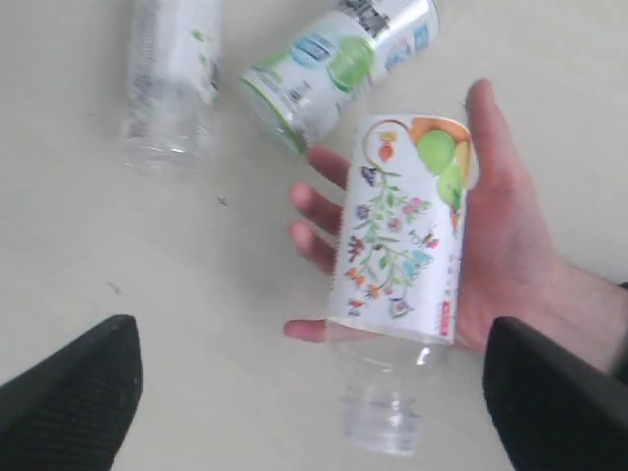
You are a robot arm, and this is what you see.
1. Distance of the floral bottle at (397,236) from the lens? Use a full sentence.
Seen from the camera, the floral bottle at (397,236) lies at a depth of 20.6 cm.
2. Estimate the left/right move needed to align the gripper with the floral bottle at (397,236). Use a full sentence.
The lateral move that lines the hand up with the floral bottle at (397,236) is 3.8 cm right.
